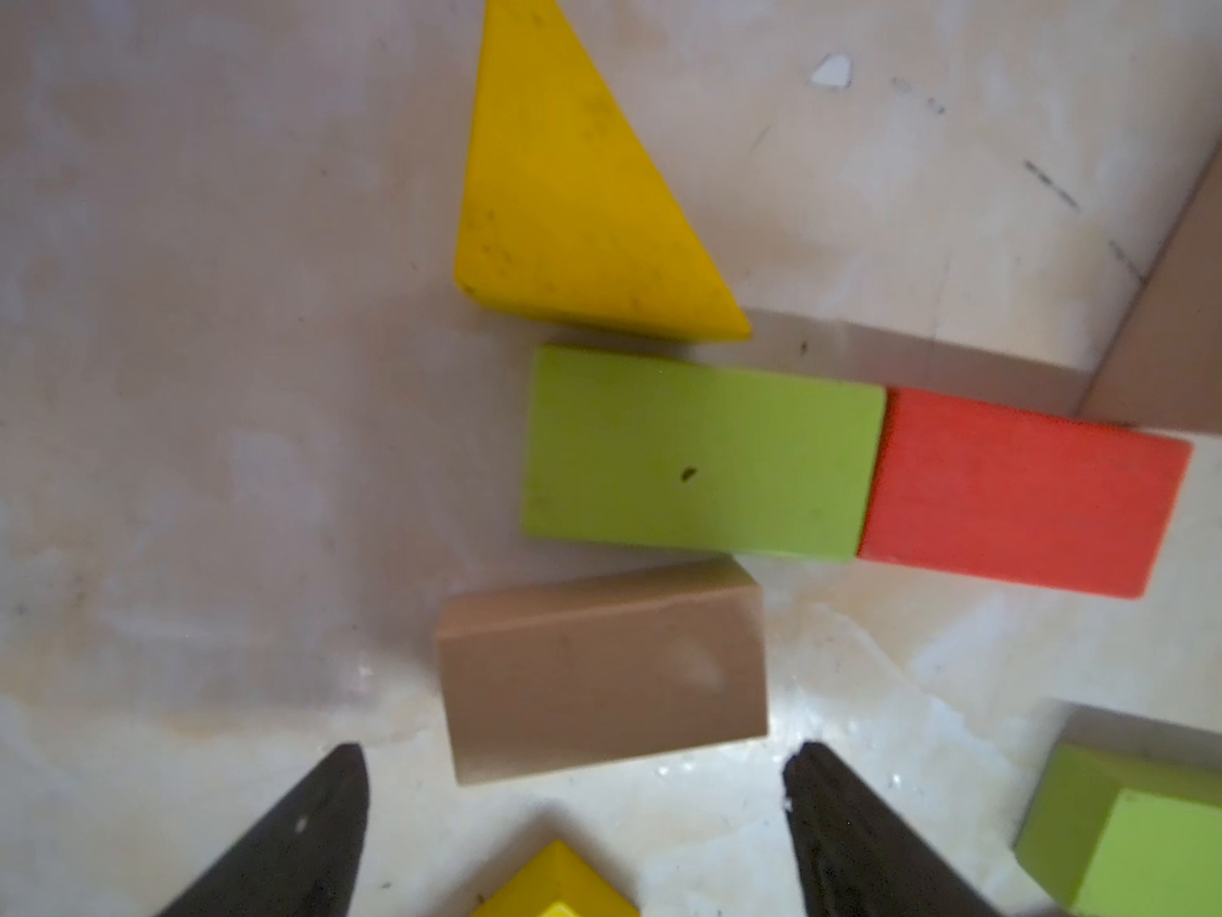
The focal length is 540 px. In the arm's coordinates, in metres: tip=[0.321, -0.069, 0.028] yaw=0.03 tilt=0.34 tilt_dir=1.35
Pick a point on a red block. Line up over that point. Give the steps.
Red block: at (1022, 495)
Where the gripper would land: (575, 758)
Error right in the picture ≈ 0.079 m
Error up in the picture ≈ 0.046 m
Picture right, in the arm's axes = (cos(yaw), sin(yaw)) = (cos(0.03), sin(0.03)) = (1.000, 0.030)
Picture up, in the arm's axes = (-sin(yaw), cos(yaw)) = (-0.030, 1.000)
Move = error right × picture right + error up × picture up = 0.079 × (1.000, 0.030) + 0.046 × (-0.030, 1.000) = (0.078, 0.048) m
Goal = tip + move = (0.321, -0.069) + (0.078, 0.048) = (0.399, -0.021) m
Length of the move = √(0.078² + 0.048²) = 0.092 m
Lined up already (within 0.02 m)? 0.092 ≥ 0.02, so no
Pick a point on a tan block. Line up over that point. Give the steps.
Tan block: at (597, 669)
Where the gripper would land: (575, 758)
Error right in the picture ≈ 0.004 m
Error up in the picture ≈ 0.017 m
Picture right, in the arm's axes = (cos(yaw), sin(yaw)) = (cos(0.03), sin(0.03)) = (1.000, 0.030)
Picture up, in the arm's axes = (-sin(yaw), cos(yaw)) = (-0.030, 1.000)
Move = error right × picture right + error up × picture up = 0.004 × (1.000, 0.030) + 0.017 × (-0.030, 1.000) = (0.003, 0.017) m
Goal = tip + move = (0.321, -0.069) + (0.003, 0.017) = (0.324, -0.052) m
Length of the move = √(0.003² + 0.017²) = 0.017 m
Lined up already (within 0.02 m)? 0.017 < 0.02, so yes
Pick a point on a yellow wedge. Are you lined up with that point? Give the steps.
Yellow wedge: at (564, 190)
Where the gripper would land: (575, 758)
Error right in the picture ≈ -0.002 m
Error up in the picture ≈ 0.087 m
Picture right, in the arm's axes = (cos(yaw), sin(yaw)) = (cos(0.03), sin(0.03)) = (1.000, 0.030)
Picture up, in the arm's axes = (-sin(yaw), cos(yaw)) = (-0.030, 1.000)
Move = error right × picture right + error up × picture up = -0.002 × (1.000, 0.030) + 0.087 × (-0.030, 1.000) = (-0.005, 0.087) m
Goal = tip + move = (0.321, -0.069) + (-0.005, 0.087) = (0.316, 0.018) m
Length of the move = √((-0.005)² + 0.087²) = 0.087 m
Lined up (within 0.02 m)? 0.087 ≥ 0.02, so no
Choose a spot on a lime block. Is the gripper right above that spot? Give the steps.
Lime block: at (699, 455)
Where the gripper would land: (575, 758)
Error right in the picture ≈ 0.021 m
Error up in the picture ≈ 0.052 m
Picture right, in the arm's axes = (cos(yaw), sin(yaw)) = (cos(0.03), sin(0.03)) = (1.000, 0.030)
Picture up, in the arm's axes = (-sin(yaw), cos(yaw)) = (-0.030, 1.000)
Move = error right × picture right + error up × picture up = 0.021 × (1.000, 0.030) + 0.052 × (-0.030, 1.000) = (0.019, 0.053) m
Goal = tip + move = (0.321, -0.069) + (0.019, 0.053) = (0.340, -0.016) m
Length of the move = √(0.019² + 0.053²) = 0.056 m
Lined up (within 0.02 m)? 0.056 ≥ 0.02, so no
